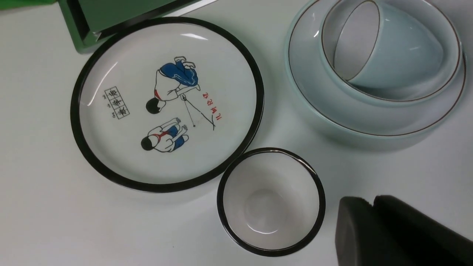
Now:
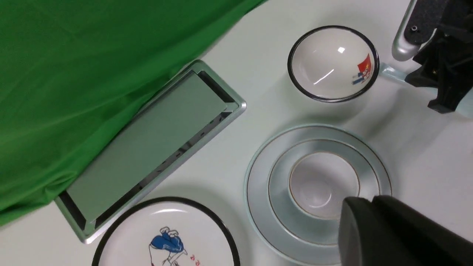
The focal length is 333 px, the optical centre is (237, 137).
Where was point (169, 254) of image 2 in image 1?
[178, 85]
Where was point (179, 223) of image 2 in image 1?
[199, 57]
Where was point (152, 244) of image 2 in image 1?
[161, 70]
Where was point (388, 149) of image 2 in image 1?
[464, 43]
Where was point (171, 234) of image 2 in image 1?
[187, 65]
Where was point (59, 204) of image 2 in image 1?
[63, 7]
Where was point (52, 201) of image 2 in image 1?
[56, 2]
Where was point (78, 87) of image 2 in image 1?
out of view
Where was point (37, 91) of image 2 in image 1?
out of view
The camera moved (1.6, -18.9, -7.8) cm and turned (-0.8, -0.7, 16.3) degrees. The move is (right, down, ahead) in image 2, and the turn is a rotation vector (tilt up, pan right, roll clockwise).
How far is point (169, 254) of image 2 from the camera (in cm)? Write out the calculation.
Same point in image 1: (178, 85)
Lens distortion: small
With the camera's turn undone = (178, 85) rotated by (0.8, 0.7, -16.3) degrees = (169, 99)
Parallax in y = 99 - 254 = -155 px
Pixels from centre = 99 - 137 = -38 px
Depth = (focal length × move down - pixels from centre × move ahead) / parallax = (333 × (-18.9) - (-38) × (-7.8)) / (-155) = (-6293.7 - 296.4) / (-155) = -6590.1 / (-155) = 42.5 cm
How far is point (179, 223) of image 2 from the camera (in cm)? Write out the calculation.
Same point in image 1: (199, 57)
Lens distortion: small
With the camera's turn undone = (199, 57) rotated by (0.8, 0.7, -16.3) degrees = (181, 66)
Parallax in y = 66 - 223 = -157 px
Pixels from centre = 66 - 137 = -71 px
Depth = (focal length × move down - pixels from centre × move ahead) / parallax = (333 × (-18.9) - (-71) × (-7.8)) / (-157) = (-6293.7 - 553.8) / (-157) = -6847.5 / (-157) = 43.6 cm
